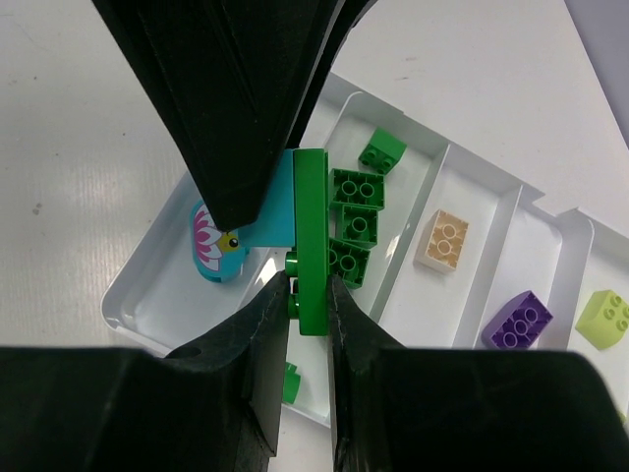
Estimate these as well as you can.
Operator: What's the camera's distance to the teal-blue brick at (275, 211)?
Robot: 12.5cm, roughly.
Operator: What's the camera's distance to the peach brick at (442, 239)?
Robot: 34.3cm, roughly.
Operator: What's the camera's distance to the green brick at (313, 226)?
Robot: 12.7cm, roughly.
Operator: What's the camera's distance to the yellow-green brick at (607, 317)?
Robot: 36.0cm, roughly.
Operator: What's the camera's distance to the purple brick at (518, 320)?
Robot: 33.8cm, roughly.
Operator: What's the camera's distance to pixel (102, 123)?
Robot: 32.8cm, roughly.
